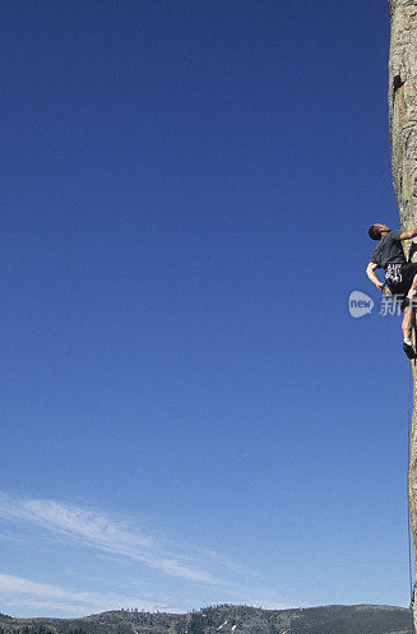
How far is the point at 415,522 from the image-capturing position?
39.3 feet

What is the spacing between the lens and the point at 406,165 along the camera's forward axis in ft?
44.1

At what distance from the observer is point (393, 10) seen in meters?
14.5

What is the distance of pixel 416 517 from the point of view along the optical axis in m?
11.9

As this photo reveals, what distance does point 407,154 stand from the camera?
13.3 m

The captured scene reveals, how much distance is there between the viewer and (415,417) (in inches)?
490

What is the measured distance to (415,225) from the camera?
13.1 meters

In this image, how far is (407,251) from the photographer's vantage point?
43.6ft

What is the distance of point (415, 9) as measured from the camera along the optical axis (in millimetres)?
13552
